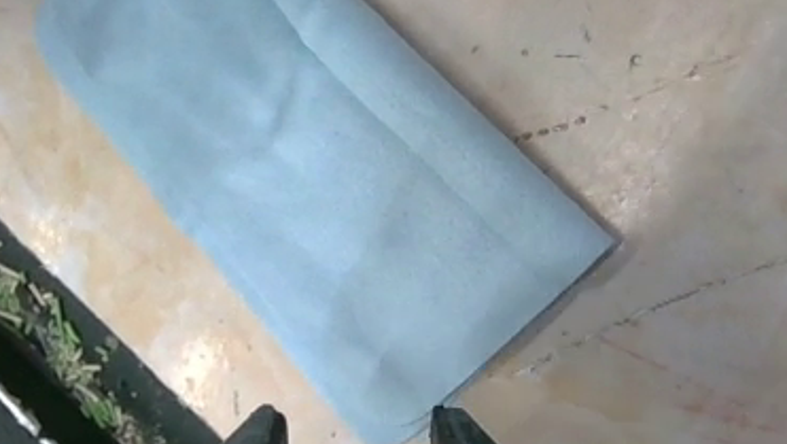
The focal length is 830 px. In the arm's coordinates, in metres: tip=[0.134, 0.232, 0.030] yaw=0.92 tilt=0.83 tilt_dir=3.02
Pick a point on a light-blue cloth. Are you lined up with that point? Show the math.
Light-blue cloth: pixel (376, 222)
Spot straight below the gripper: (417, 392)
Error right in the image ≈ -0.009 m
Error up in the image ≈ 0.033 m
Image right, in the arm's axes = (cos(yaw), sin(yaw)) = (cos(0.92), sin(0.92)) = (0.606, 0.796)
Image up, in the arm's axes = (-sin(yaw), cos(yaw)) = (-0.796, 0.606)
Move = error right * image right + error up * image up = -0.009 * (0.606, 0.796) + 0.033 * (-0.796, 0.606) = (-0.032, 0.013) m
Target = tip + move = (0.134, 0.232) + (-0.032, 0.013) = (0.102, 0.245) m
Distance to move = sqrt((-0.032)^2 + 0.013^2) = 0.035 m
Lined up (within 0.02 m)? 0.035 >= 0.02, so no
